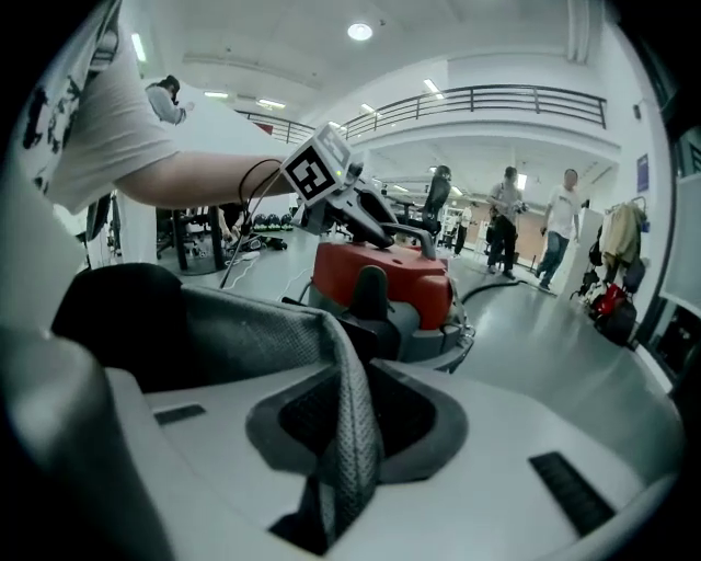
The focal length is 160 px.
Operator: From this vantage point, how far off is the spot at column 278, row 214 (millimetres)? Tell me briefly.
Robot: 3877 mm.
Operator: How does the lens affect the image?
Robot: The wide fisheye lens curves the scene and leaves dark corners.
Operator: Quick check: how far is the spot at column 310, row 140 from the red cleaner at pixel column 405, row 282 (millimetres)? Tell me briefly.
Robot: About 192 mm.
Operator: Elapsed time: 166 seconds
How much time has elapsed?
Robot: 166 seconds
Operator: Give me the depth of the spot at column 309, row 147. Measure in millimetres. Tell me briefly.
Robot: Close to 155 mm.
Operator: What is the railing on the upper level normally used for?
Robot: Keeping people from falling
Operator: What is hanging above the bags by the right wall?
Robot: Coats or jackets are hanging above the bags.
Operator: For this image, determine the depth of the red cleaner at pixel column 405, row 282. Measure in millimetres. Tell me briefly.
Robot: About 172 mm.
